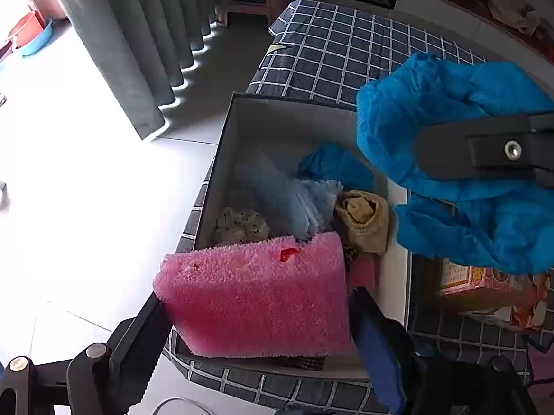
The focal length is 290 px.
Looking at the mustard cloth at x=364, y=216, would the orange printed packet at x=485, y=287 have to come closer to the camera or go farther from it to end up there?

Farther

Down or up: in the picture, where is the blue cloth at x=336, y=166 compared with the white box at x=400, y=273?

Up

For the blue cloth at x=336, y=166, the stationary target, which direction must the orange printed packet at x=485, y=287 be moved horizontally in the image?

Left

